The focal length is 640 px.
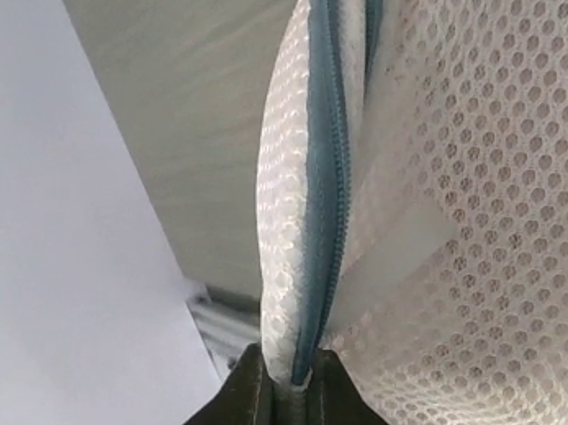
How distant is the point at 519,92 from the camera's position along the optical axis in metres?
0.152

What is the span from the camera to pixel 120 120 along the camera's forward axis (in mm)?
735

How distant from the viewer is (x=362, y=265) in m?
0.149

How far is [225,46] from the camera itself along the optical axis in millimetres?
462

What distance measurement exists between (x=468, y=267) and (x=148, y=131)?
0.557 metres

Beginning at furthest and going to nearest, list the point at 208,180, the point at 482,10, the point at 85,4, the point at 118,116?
1. the point at 118,116
2. the point at 85,4
3. the point at 208,180
4. the point at 482,10

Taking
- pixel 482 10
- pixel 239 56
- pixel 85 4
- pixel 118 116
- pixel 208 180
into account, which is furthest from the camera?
pixel 118 116

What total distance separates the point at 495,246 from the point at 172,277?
2.211 feet

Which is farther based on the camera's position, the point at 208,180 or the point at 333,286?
the point at 208,180

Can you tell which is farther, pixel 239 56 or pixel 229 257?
pixel 229 257

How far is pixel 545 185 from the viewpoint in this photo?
0.154 meters

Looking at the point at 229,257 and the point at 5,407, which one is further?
the point at 5,407

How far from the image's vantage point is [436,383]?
0.523ft

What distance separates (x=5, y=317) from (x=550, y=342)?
67.6 cm

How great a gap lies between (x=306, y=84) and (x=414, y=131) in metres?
0.039

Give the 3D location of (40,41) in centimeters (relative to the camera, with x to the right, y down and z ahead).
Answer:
(-26.6, -18.5, 72.9)

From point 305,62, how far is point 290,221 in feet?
0.100

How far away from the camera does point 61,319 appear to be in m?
0.738

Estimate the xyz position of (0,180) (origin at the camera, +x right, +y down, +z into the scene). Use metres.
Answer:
(-0.306, -0.033, 0.709)

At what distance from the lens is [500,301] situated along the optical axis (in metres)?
0.157

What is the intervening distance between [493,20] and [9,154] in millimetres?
661

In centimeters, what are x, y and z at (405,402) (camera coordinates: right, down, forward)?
(3.2, 5.0, 16.2)

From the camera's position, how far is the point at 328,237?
0.118 meters
